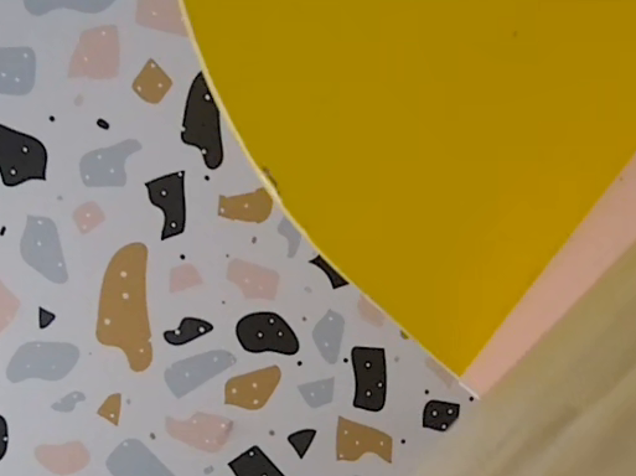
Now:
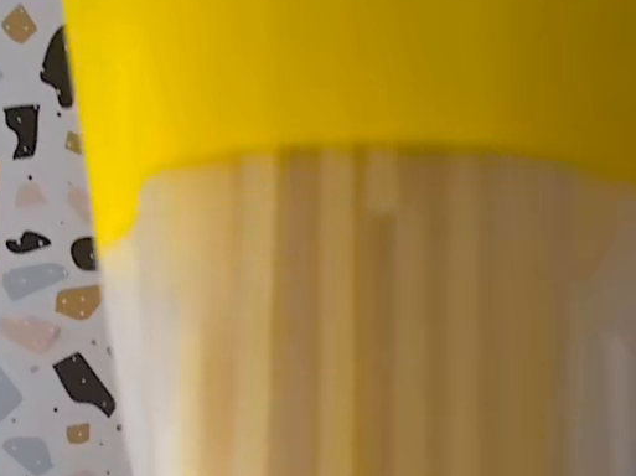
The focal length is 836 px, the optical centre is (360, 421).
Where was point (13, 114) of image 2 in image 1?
[155, 187]
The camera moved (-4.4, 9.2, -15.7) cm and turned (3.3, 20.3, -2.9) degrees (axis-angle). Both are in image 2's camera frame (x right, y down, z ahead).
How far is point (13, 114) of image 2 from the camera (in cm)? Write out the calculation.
Same point in image 1: (155, 187)
Lens distortion: small, but non-square pixels can throw off triangulation
Depth ~ 61.7 cm
